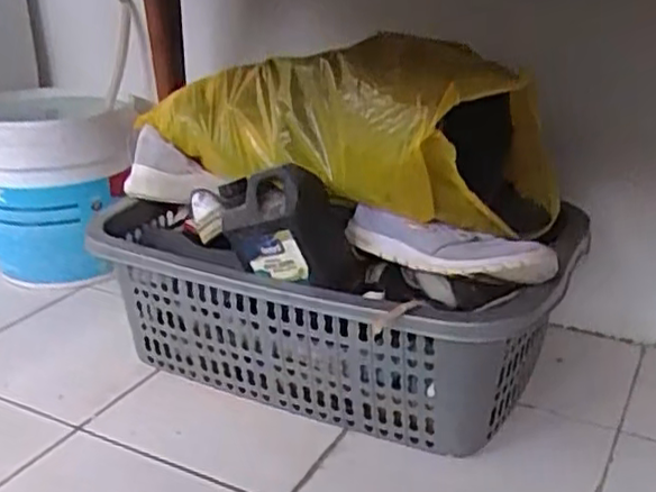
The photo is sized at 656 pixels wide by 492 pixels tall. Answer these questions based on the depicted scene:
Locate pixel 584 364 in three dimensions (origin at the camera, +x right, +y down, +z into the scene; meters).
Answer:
(0.356, 0.164, 0.997)

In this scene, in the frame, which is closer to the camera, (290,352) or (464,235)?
(464,235)

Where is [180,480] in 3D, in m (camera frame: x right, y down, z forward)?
(-0.166, 0.263, 0.828)

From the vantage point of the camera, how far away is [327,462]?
0.838 m

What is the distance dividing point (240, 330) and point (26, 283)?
1.876 feet

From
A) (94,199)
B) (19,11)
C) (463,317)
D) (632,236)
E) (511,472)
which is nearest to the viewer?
(463,317)

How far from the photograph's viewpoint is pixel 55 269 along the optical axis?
124.4 centimetres

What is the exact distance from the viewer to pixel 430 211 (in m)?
0.777

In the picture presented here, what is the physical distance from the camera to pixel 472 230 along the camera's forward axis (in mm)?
774

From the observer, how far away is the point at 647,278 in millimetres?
986

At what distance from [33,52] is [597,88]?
1048mm

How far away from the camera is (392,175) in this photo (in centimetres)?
74.4

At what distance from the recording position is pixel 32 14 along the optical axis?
135.4cm

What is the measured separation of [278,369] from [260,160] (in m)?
0.253

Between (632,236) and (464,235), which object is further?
(632,236)

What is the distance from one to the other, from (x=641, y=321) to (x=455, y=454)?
0.393 meters

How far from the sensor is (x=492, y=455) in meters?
0.826

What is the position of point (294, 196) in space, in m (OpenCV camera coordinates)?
(-0.035, -0.054, 0.789)

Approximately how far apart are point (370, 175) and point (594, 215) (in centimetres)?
33.9

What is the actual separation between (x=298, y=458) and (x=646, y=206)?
545mm

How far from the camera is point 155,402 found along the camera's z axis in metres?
0.999

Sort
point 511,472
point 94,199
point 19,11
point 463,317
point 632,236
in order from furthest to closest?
point 19,11, point 94,199, point 632,236, point 511,472, point 463,317
